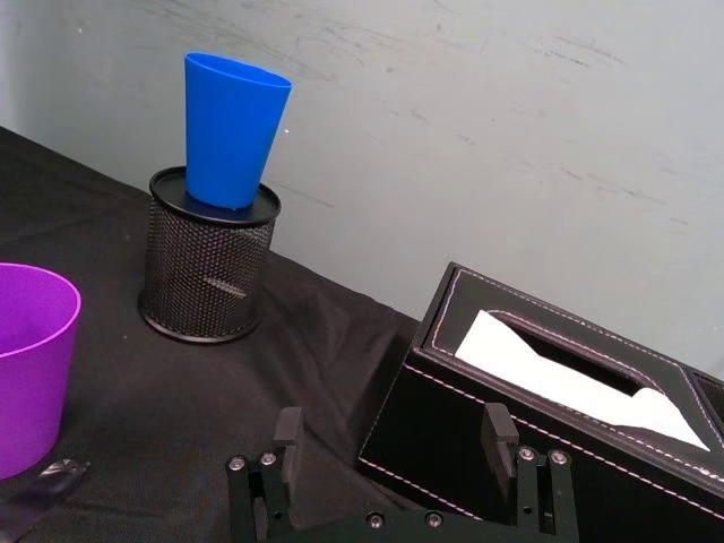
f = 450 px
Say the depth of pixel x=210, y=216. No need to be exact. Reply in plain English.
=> Looking through the camera, pixel x=210, y=216 is about 26 centimeters away.
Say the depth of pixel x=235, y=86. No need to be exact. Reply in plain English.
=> Looking through the camera, pixel x=235, y=86 is about 24 centimeters away.
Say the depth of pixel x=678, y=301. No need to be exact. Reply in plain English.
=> Looking through the camera, pixel x=678, y=301 is about 63 centimeters away.
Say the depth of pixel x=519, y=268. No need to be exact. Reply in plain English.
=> Looking through the camera, pixel x=519, y=268 is about 68 centimeters away.
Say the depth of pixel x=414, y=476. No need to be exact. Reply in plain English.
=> Looking through the camera, pixel x=414, y=476 is about 25 centimeters away.
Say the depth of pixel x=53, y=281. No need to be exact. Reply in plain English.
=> Looking through the camera, pixel x=53, y=281 is about 20 centimeters away.
